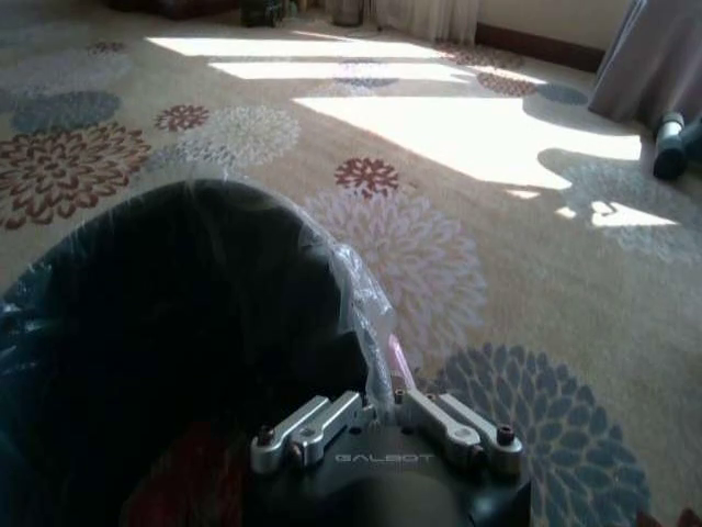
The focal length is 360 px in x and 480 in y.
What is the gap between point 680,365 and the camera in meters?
0.74

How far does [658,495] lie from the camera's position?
1.887 ft

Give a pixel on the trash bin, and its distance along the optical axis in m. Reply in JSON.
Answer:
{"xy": [187, 318], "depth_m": 0.218}

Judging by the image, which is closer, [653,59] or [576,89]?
[653,59]

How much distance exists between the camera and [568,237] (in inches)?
39.65

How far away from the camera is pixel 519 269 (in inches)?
35.86

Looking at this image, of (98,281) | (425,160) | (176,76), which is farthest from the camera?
(176,76)

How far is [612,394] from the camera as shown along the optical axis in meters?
0.69

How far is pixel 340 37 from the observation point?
2.28 metres

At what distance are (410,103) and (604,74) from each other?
2.878 feet

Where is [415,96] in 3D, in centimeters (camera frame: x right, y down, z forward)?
(27.4, -60.9, 166.3)

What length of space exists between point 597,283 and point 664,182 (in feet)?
2.04

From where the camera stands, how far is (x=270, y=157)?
1234mm

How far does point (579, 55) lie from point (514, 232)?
1.59 m

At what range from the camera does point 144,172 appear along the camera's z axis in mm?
1143

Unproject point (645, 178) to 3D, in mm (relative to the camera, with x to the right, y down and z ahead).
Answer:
(1010, -242, 1246)

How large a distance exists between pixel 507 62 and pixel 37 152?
7.378ft

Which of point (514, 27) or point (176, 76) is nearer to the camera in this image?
point (176, 76)
